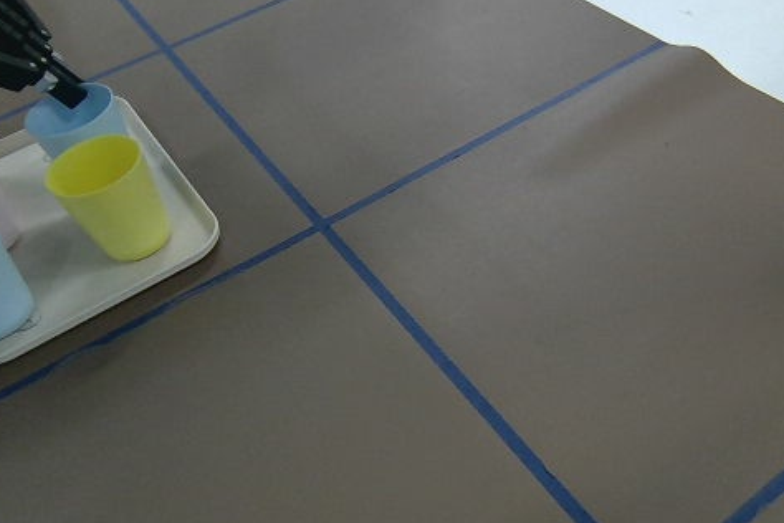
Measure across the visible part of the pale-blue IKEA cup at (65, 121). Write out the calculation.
Real size ≈ 7.8 cm
Edges: (31, 133), (117, 104)
Apparent size = sqrt((117 - 31)^2 + (133 - 104)^2) = 91 px
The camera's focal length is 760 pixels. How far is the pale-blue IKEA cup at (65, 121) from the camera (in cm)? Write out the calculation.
Distance from the camera = focal length * real size / apparent size = 760 * 7.8 / 91 = 65.1 cm
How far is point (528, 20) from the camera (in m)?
0.83
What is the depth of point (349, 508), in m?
0.48
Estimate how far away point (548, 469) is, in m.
0.48
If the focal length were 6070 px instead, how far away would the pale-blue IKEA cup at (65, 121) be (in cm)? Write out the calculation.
Distance from the camera = focal length * real size / apparent size = 6070 * 7.8 / 91 = 520.3 cm
